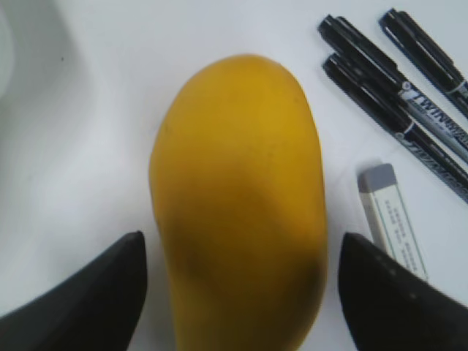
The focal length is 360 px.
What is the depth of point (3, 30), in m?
0.150
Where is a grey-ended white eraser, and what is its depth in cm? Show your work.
Location: (385, 211)
Edges: (371, 232), (408, 220)
Span in pixels = sqrt((408 - 371)**2 + (232 - 220)**2) = 39 px
Actual span ~ 1.7 cm
Distance = focal length * actual span / span in pixels = 360 * 1.7 / 39 = 15.7 cm
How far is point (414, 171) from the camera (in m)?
0.174
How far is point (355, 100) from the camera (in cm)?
16.8
